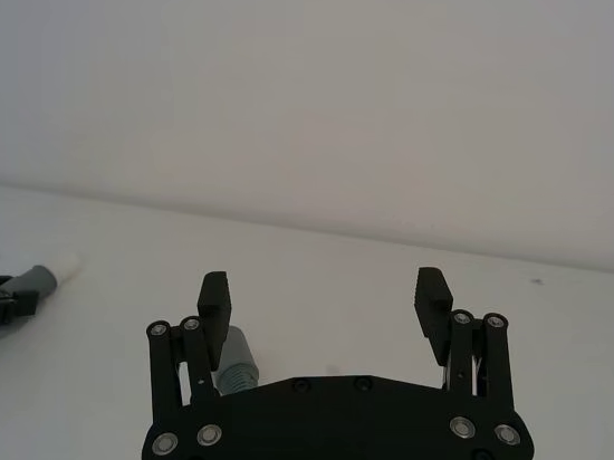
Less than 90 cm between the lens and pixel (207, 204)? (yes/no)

Yes

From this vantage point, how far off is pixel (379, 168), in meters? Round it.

0.43 m

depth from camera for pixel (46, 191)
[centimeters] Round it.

51 cm

